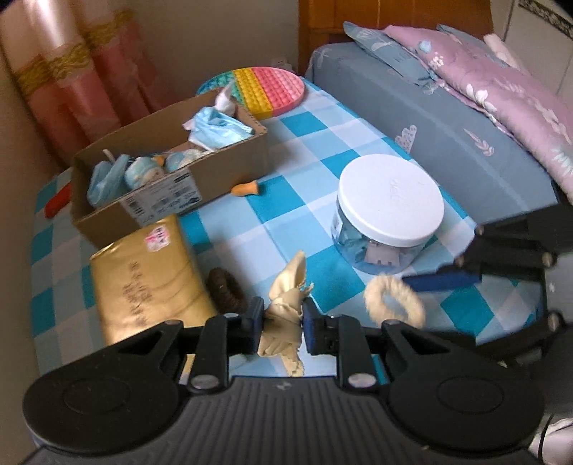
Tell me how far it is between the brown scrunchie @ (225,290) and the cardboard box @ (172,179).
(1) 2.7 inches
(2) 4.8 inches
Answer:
2
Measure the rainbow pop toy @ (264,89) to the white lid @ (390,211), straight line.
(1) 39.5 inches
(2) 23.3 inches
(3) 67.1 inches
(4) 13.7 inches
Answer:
4
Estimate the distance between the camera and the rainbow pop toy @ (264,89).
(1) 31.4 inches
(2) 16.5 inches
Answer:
2
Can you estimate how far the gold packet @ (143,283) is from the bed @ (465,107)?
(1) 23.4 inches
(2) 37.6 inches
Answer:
2
